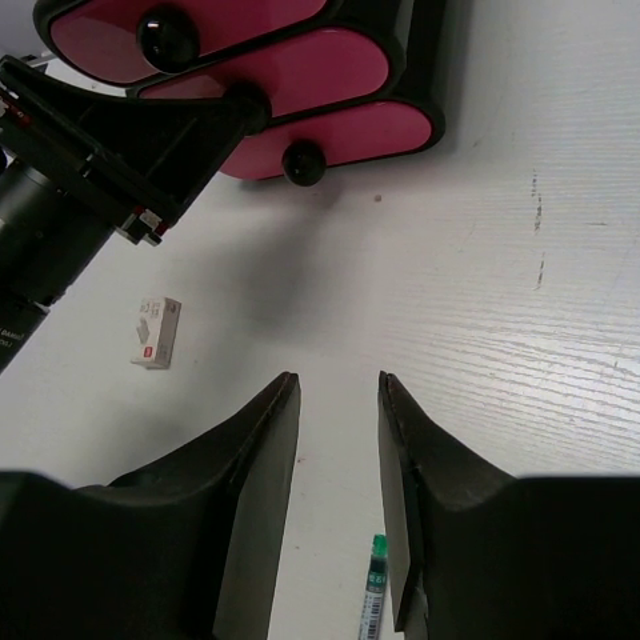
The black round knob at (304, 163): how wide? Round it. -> 3 cm
